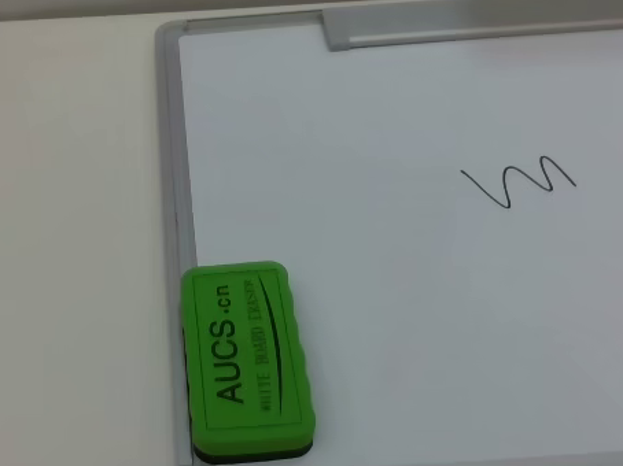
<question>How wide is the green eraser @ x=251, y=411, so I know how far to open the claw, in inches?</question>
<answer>2.3</answer>
